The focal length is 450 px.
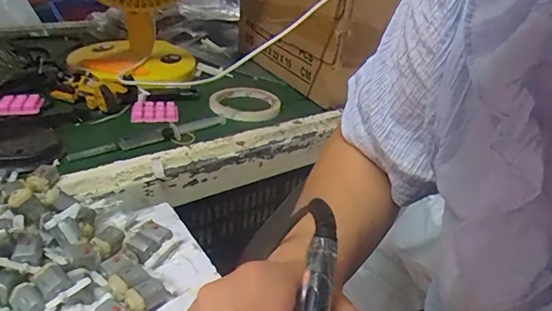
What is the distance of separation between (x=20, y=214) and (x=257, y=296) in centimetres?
28.2

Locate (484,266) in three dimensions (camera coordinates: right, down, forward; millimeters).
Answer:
(101, 53, 219)

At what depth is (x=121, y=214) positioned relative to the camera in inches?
16.72

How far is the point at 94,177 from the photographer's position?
45.0 centimetres

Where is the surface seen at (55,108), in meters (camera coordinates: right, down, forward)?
(-0.287, -0.061, 0.591)

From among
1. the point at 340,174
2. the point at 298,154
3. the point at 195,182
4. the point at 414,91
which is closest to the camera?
the point at 414,91

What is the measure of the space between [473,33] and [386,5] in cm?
41.0

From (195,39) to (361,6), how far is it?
0.34 meters

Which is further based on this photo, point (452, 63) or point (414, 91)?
point (414, 91)

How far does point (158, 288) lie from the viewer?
33.7 centimetres

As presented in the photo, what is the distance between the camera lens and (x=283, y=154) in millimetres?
558

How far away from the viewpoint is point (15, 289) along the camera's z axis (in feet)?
1.06

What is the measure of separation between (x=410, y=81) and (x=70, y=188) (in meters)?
0.32

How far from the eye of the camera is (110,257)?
0.36 metres

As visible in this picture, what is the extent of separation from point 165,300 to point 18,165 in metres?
0.24

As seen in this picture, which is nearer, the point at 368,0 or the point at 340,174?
the point at 340,174

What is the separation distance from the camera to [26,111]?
57.0 centimetres

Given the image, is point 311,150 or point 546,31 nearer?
point 546,31

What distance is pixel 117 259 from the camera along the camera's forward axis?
35.7 centimetres

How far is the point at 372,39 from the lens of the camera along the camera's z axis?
61.9cm

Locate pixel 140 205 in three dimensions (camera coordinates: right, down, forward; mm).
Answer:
(-135, 50, 450)

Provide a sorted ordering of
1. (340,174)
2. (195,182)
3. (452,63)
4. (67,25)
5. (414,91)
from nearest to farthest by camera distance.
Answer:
(452,63), (414,91), (340,174), (195,182), (67,25)

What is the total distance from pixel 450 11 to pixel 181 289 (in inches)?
10.68
